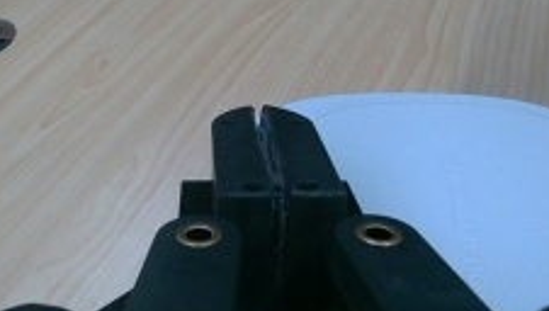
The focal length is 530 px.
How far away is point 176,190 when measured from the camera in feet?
0.856

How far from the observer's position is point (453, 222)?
0.103 m

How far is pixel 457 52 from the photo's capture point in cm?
33.2

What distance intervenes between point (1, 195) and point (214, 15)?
18.4 cm

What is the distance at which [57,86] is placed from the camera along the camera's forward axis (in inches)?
12.30

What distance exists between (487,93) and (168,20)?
0.205 meters

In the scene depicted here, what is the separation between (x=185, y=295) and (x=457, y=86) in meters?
0.280

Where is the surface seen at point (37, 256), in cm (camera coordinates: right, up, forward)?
(-11.0, -4.7, 23.5)

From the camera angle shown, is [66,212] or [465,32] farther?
[465,32]

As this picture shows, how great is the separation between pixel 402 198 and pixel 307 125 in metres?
0.024

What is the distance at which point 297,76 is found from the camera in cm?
31.8

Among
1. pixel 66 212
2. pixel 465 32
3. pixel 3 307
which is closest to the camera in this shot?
pixel 3 307

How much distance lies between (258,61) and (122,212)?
0.429 feet

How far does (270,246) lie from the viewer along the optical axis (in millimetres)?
86

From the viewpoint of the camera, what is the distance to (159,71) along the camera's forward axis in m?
0.322

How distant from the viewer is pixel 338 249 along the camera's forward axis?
76mm

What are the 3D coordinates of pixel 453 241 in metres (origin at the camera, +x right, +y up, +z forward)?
(0.033, -0.016, 0.102)

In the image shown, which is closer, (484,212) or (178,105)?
(484,212)

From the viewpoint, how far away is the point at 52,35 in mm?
347

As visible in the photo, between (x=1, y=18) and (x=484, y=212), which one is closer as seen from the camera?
(x=484, y=212)

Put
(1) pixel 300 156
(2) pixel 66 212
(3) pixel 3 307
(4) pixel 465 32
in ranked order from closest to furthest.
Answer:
(1) pixel 300 156 < (3) pixel 3 307 < (2) pixel 66 212 < (4) pixel 465 32

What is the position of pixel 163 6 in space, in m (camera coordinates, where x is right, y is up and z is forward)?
(-0.079, 0.106, 0.368)

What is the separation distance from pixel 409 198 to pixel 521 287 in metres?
0.024
